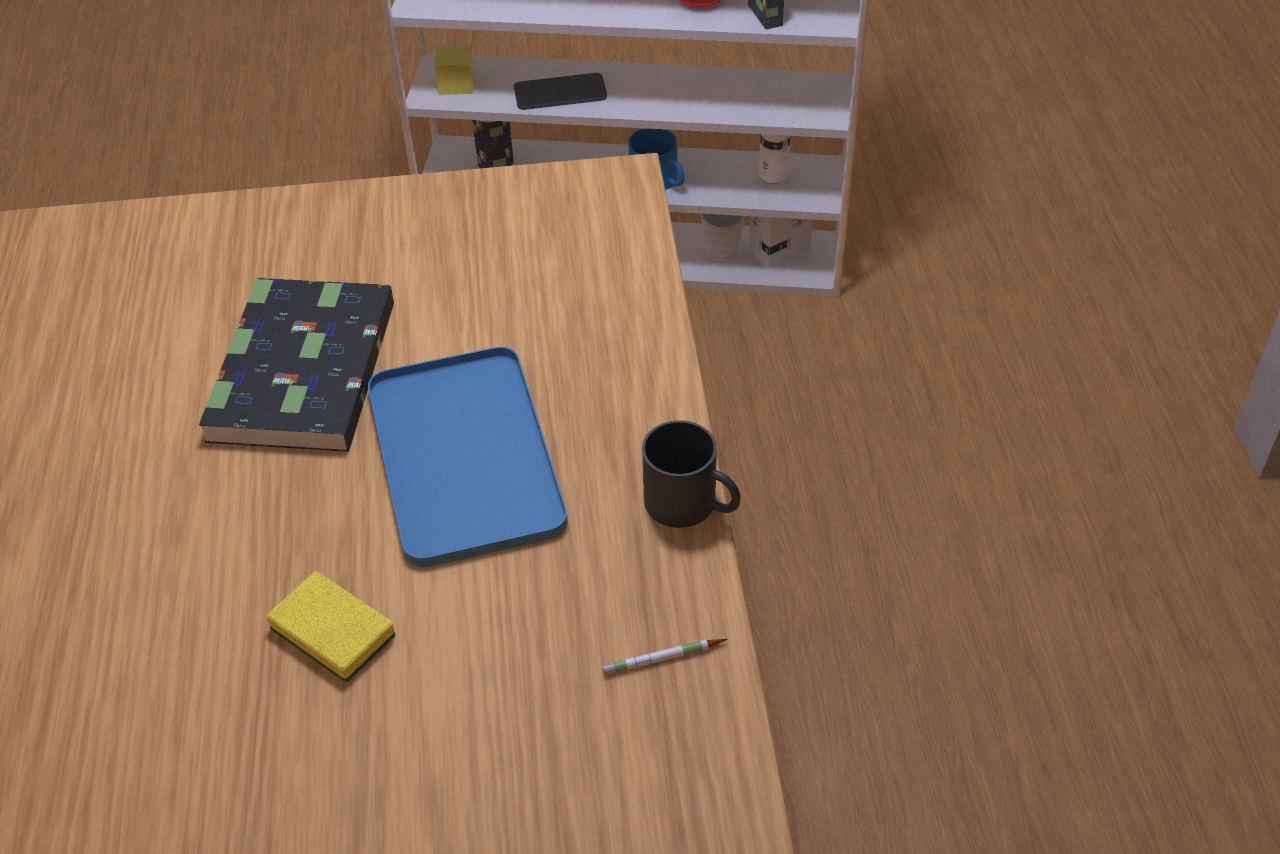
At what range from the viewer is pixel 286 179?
10.218ft

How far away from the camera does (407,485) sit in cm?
171.6

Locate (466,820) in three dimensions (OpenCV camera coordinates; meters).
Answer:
(-0.163, 0.369, 1.441)

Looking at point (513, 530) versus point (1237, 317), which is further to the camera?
point (1237, 317)

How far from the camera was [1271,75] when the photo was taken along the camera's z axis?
3.277 m

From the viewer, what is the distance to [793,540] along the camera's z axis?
246.6cm

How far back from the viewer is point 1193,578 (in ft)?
7.867

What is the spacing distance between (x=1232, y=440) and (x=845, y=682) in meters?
0.835

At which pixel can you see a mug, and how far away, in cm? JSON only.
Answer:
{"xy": [687, 490], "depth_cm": 162.5}

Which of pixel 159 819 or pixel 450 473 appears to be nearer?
pixel 159 819

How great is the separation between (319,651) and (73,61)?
233.1 cm

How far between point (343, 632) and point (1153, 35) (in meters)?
2.556

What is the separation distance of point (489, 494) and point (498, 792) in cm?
36.7

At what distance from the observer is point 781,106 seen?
2.617m

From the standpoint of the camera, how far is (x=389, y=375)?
1.825 metres

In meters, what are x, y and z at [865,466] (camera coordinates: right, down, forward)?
(0.376, 0.066, 2.567)

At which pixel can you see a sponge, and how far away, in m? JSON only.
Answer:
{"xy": [331, 626], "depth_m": 1.564}

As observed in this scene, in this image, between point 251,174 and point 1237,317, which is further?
point 251,174

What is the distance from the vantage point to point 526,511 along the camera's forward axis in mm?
1687
